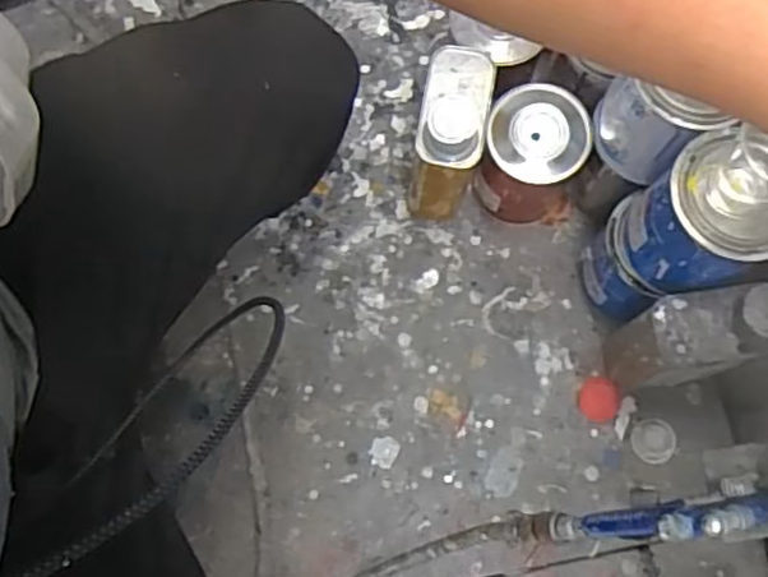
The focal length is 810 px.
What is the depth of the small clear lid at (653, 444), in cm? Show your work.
Endpoints: (629, 441), (677, 441)
Real size ≈ 4.9 cm
Apparent size = 677 − 629 = 48 px
Depth = focal length × real size / apparent size = 810 × 4.9 / 48 = 82.7 cm
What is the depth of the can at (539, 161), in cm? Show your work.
Endpoints: (532, 83), (532, 223)
Real size ≈ 14.4 cm
Apparent size = 223 − 83 = 140 px
Depth = focal length × real size / apparent size = 810 × 14.4 / 140 = 83.3 cm
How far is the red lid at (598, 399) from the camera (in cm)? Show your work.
Endpoints: (598, 376), (598, 423)
Real size ≈ 4.9 cm
Apparent size = 423 − 376 = 47 px
Depth = focal length × real size / apparent size = 810 × 4.9 / 47 = 84.4 cm
